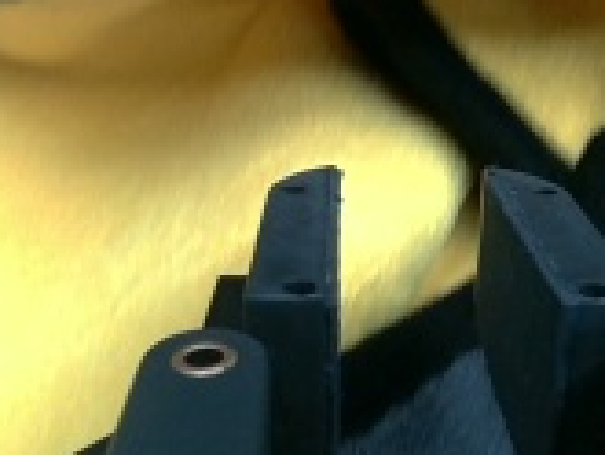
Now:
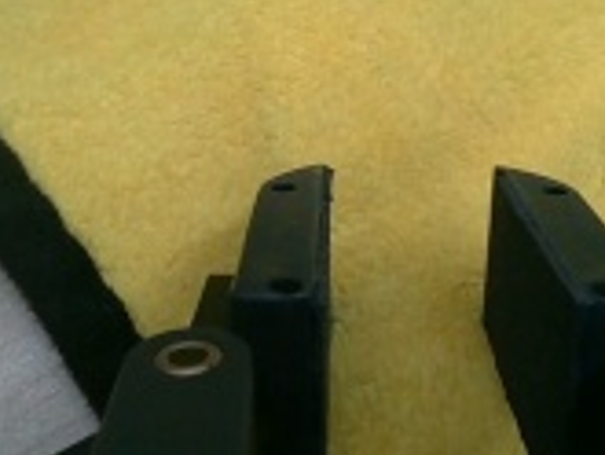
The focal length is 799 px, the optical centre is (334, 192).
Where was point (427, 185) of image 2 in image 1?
out of view
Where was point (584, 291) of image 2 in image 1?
on the gripper
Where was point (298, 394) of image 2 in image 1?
on the gripper
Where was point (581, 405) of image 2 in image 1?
on the gripper
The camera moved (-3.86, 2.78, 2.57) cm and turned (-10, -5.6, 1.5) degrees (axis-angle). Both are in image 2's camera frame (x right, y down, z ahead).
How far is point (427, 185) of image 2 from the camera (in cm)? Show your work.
Same point in image 1: out of view, so can't triangulate
Estimated depth ≈ 12.4 cm
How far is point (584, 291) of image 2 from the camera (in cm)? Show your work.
Same point in image 1: it moves with the camera, so can't triangulate
Estimated depth ≈ 7.3 cm
